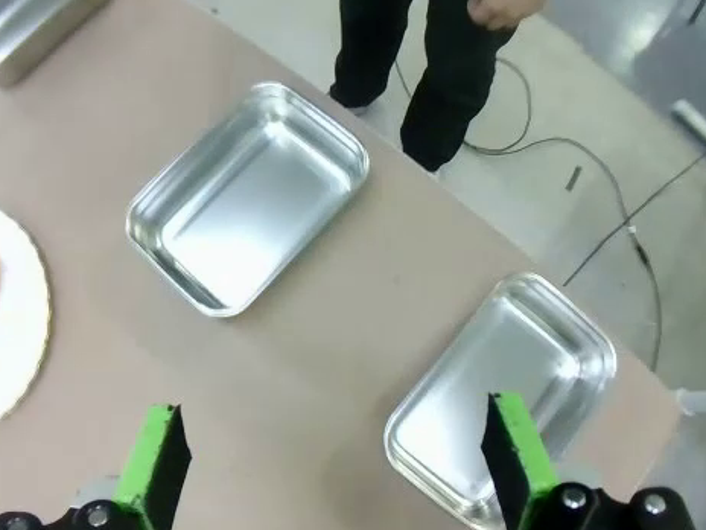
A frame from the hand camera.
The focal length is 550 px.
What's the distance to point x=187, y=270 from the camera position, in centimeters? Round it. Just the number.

46

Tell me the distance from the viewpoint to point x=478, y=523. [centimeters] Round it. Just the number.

41

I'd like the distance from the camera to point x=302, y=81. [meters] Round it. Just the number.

0.50

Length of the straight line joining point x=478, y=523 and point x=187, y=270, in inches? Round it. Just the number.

13

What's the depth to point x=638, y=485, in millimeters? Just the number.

436

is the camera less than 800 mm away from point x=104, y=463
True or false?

true

